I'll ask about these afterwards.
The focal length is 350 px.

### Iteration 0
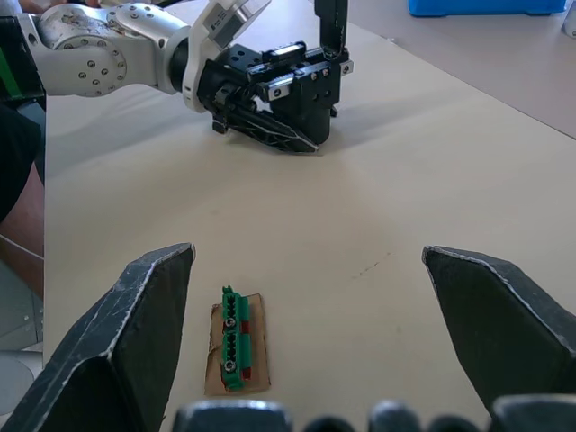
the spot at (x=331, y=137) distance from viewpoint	11.2 in

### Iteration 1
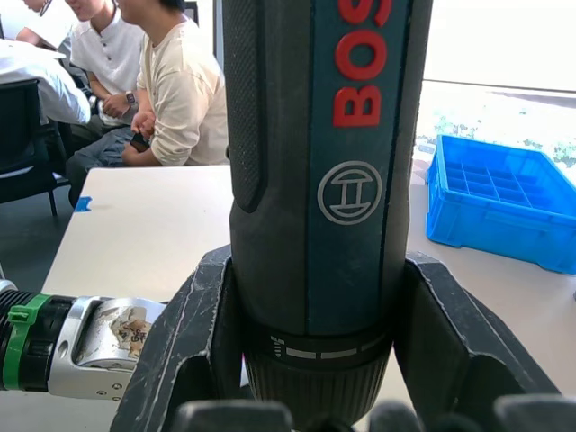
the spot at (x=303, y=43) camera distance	2.1 in
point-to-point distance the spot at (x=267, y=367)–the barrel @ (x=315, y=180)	1.8 in
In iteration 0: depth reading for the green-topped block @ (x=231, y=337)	6.6 in
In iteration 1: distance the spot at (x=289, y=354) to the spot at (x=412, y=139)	1.9 in
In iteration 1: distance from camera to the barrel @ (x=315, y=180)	2.3 in
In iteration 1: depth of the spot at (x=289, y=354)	2.8 in
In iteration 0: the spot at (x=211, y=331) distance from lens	6.9 in
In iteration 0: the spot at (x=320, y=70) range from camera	10.0 in
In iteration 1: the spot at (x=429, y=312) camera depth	2.6 in
